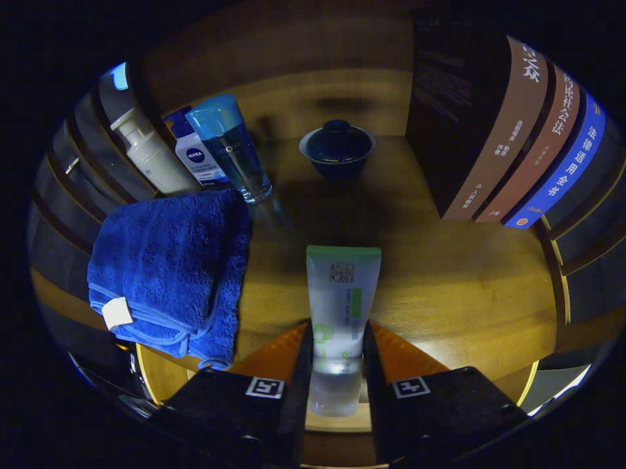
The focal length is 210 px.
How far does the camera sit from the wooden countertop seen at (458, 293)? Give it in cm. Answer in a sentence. I'd say 14.0 centimetres.
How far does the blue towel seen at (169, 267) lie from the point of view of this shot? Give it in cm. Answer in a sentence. It's about 13.3 centimetres away.
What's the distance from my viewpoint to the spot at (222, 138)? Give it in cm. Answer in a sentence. I'd say 14.2 centimetres.
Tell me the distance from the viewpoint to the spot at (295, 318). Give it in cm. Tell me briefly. Approximately 15.8 centimetres.
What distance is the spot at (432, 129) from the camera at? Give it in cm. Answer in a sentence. The depth is 16.2 centimetres.
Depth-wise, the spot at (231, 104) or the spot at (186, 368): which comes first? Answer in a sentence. It looks like the spot at (231, 104) is nearer.
